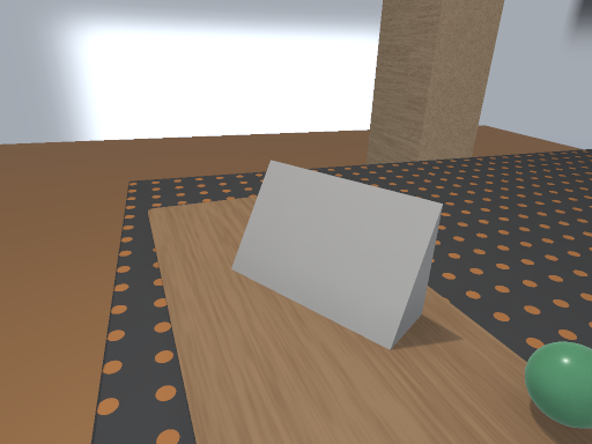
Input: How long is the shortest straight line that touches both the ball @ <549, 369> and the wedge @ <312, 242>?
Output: 7.3 cm
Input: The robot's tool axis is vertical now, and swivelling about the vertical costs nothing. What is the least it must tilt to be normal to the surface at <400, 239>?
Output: 60°
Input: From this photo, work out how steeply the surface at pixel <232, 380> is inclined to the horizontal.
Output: 0°
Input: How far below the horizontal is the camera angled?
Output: 24°
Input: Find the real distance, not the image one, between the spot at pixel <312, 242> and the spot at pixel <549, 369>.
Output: 17.0 cm
